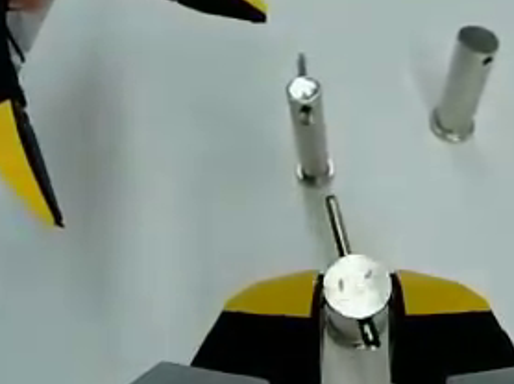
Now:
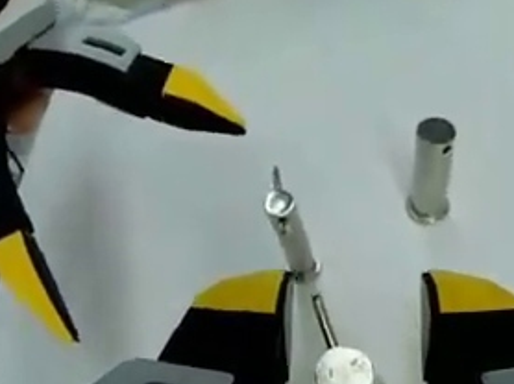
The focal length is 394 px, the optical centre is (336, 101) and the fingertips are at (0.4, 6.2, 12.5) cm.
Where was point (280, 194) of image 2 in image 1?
[305, 81]
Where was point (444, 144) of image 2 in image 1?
[485, 55]
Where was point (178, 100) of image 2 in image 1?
out of view
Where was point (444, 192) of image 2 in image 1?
[473, 111]
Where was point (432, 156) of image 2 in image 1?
[470, 65]
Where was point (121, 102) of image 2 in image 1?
out of view
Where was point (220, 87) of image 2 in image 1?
out of view
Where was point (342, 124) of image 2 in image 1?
[369, 29]
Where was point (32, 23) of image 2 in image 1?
out of view
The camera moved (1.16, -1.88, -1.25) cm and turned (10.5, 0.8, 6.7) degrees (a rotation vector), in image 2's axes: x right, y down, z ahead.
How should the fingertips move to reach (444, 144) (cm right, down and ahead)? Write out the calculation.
Match in image 1: (485, 55)
Lens distortion: too large to triangulate
Estimated depth ~ 17.9 cm
Right of the camera ~ 5.1 cm
Down from the camera ~ 2.1 cm
Offset = (right, down, depth) - fingertips = (5.1, 2.1, 17.9) - (0.4, 6.2, 12.5) = (4.7, -4.1, 5.4) cm
If I closed now, would that point be between the fingertips? no
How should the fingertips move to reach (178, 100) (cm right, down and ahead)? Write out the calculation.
Match in image 1: out of view, so can't triangulate
Estimated depth ~ 18.1 cm
Right of the camera ~ -7.7 cm
Down from the camera ~ 0.0 cm
Offset = (right, down, depth) - fingertips = (-7.7, 0.0, 18.1) - (0.4, 6.2, 12.5) = (-8.1, -6.2, 5.6) cm
If I closed now, would that point be between the fingertips? no
